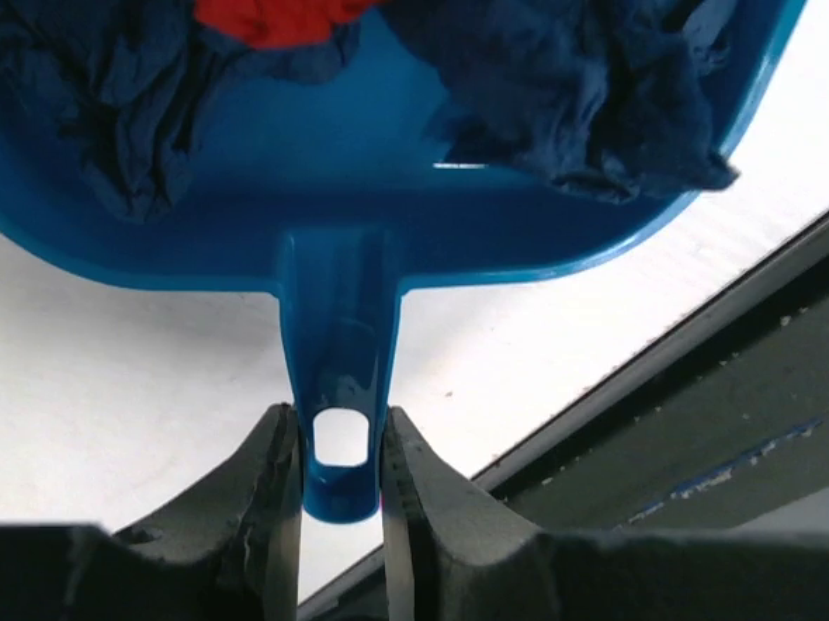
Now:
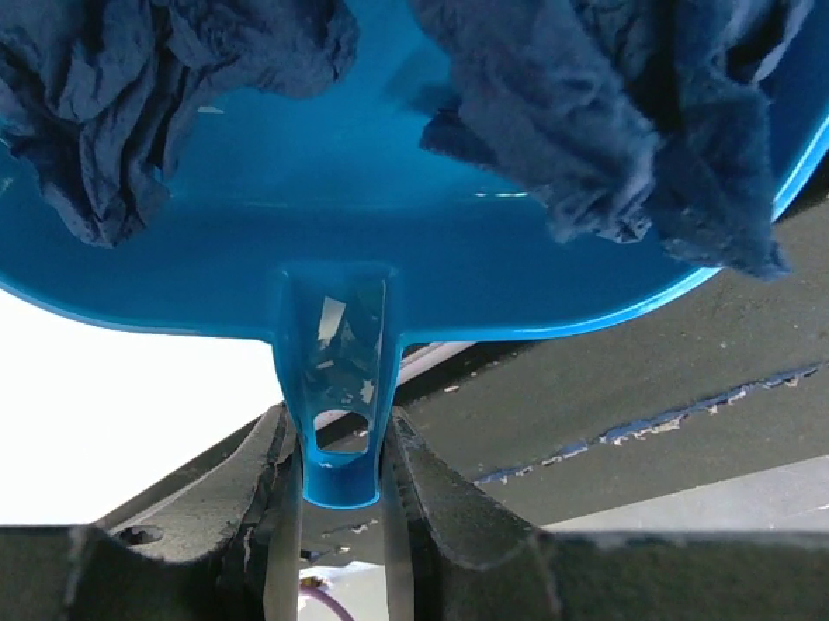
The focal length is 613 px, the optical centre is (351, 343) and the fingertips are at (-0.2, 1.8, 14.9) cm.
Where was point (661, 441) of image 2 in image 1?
[720, 489]
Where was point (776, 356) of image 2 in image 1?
[787, 416]
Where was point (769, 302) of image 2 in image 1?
[769, 384]
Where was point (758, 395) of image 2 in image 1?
[784, 445]
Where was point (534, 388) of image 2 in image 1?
[610, 469]
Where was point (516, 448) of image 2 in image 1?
[605, 513]
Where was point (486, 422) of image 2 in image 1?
[578, 498]
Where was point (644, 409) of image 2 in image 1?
[699, 468]
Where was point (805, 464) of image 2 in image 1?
out of view
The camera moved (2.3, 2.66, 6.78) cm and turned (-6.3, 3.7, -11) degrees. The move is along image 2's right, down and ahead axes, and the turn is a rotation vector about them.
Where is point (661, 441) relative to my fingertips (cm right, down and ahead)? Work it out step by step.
Match in image 1: (720, 489)
Lens distortion: small
With the camera's turn undone = (720, 489) rotated by (6.3, -3.7, 11) degrees = (634, 476)
Disparity in y = 476 − 441 = 35 px
Pixels from centre = 476 − 343 = 133 px
Depth = (focal length × move down − pixels from centre × move ahead) / disparity = (613 × 2.66 − 133 × 6.78) / 35 = (1630.58 − 901.74) / 35 = 728.84 / 35 = 20.8 cm
Right of the camera = (x − centre x) × depth / focal length = (661 − 351) × 20.8 / 613 = 10.5 cm
Down from the camera = (y − centre y) × depth / focal length = (441 − 343) × 20.8 / 613 = 3.3 cm
Offset = (right, down, depth) − fingertips = (10.5, 3.3, 20.8) − (-0.2, 1.8, 14.9) = (10.7, 1.5, 5.9) cm
If I closed now, would that point be between the fingertips? no
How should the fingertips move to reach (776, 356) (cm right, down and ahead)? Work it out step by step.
Match in image 1: (787, 416)
Lens distortion: small
With the camera's turn undone = (787, 416) rotated by (6.3, -3.7, 11) degrees = (711, 421)
Disparity in x = 711 − 776 = -65 px
Pixels from centre = 711 − 351 = 360 px
Depth = (focal length × move right − pixels from centre × move ahead) / disparity = (613 × 2.3 − 360 × 6.78) / (-65) = (1409.9 − 2440.8) / (-65) = -1030.9 / (-65) = 15.9 cm
Right of the camera ≈ 11.2 cm
Down from the camera ≈ 0.3 cm
Offset = (right, down, depth) − fingertips = (11.2, 0.3, 15.9) − (-0.2, 1.8, 14.9) = (11.4, -1.5, 1.0) cm
If I closed now, would that point be between the fingertips? no
